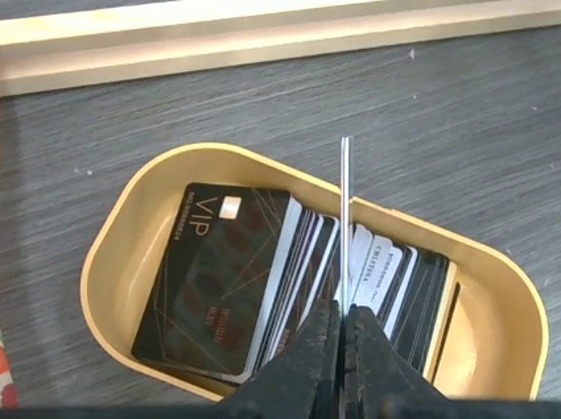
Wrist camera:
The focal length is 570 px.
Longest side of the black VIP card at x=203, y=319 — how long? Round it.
I'd guess 8 cm.
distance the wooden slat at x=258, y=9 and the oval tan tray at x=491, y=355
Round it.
Looks like 20 cm.
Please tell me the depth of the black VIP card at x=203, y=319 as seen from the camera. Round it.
I'd say 24 cm.
